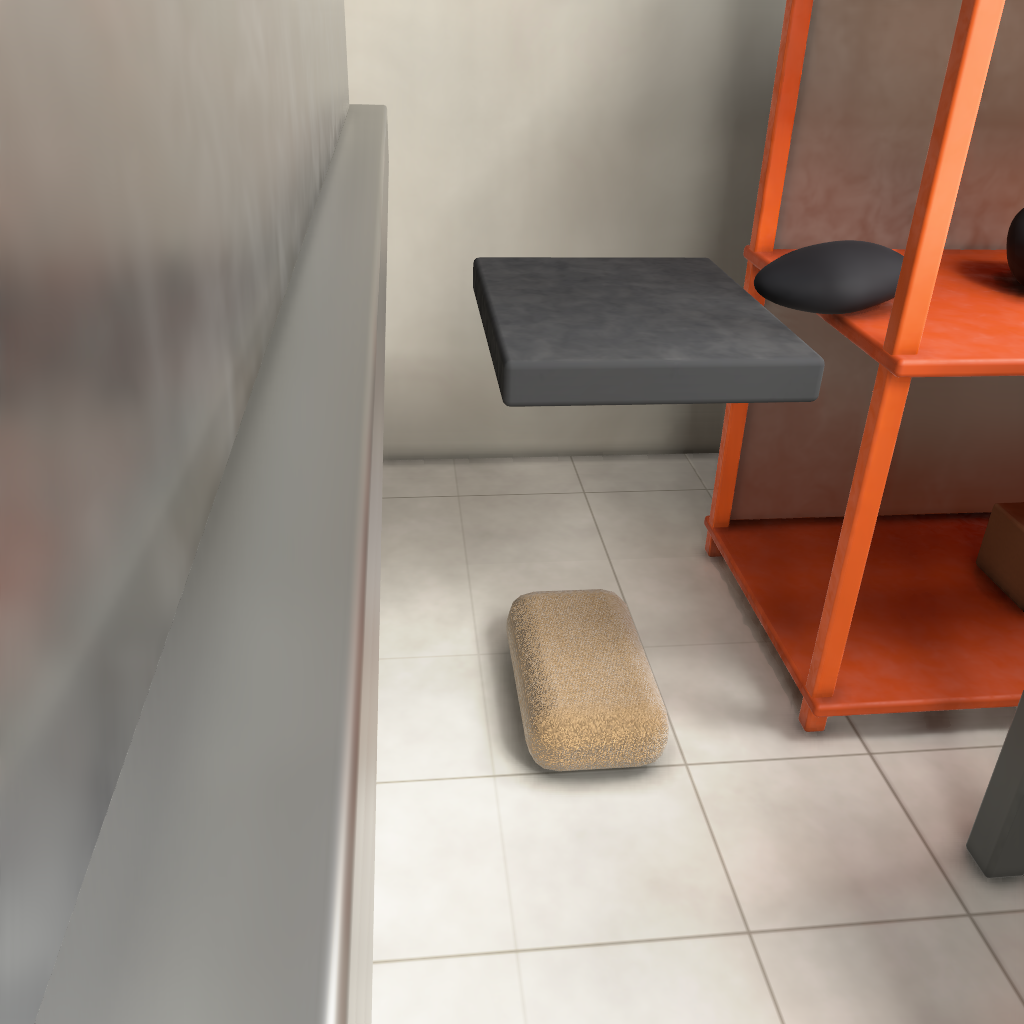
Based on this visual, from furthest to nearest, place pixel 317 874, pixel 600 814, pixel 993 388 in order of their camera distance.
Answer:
pixel 993 388 → pixel 600 814 → pixel 317 874

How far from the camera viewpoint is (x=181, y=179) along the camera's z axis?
10.81 inches

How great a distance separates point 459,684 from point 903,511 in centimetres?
105.2

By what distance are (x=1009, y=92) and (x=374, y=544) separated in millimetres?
1728

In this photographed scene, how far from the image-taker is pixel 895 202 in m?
1.696

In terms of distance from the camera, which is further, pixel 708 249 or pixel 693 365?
pixel 708 249

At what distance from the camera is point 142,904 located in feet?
0.569

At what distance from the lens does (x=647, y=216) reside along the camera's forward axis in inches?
84.58

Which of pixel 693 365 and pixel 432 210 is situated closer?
pixel 693 365

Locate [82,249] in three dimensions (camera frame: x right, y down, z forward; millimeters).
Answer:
(-85, -52, 187)

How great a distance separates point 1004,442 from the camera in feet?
6.457

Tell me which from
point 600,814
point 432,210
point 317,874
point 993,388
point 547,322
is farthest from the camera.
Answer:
point 432,210

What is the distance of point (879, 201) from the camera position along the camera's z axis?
1692mm

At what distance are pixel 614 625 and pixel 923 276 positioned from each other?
0.715 metres

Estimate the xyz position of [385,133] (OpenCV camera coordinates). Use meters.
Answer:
(-0.144, -0.431, 1.079)

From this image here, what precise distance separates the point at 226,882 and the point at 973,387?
78.84 inches

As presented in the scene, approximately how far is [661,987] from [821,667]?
558 millimetres

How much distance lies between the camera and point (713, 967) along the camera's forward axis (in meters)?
1.166

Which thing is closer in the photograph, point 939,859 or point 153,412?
point 153,412

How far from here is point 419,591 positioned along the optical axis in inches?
73.49

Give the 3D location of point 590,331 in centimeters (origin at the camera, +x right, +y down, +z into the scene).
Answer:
(10.2, -23.4, 122.6)

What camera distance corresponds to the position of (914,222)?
116.7 centimetres

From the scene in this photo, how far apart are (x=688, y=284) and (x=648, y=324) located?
0.718 ft
